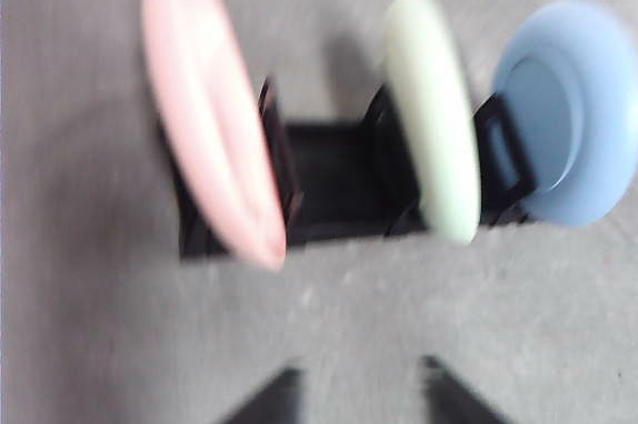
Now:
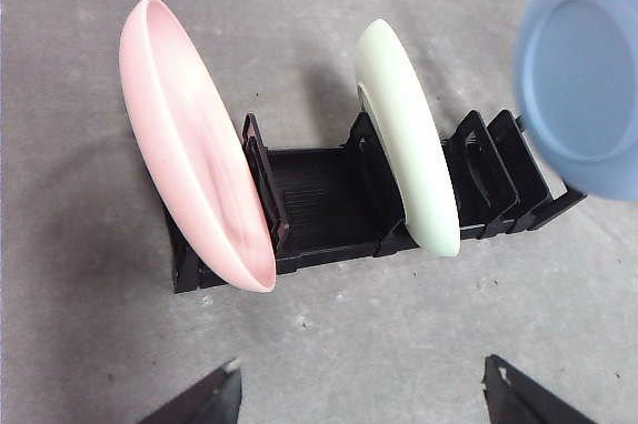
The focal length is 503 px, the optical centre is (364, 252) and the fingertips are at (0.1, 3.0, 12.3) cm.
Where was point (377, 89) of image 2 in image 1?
[406, 61]
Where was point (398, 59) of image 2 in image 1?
[429, 32]
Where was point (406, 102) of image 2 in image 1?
[436, 75]
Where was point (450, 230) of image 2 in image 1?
[469, 214]
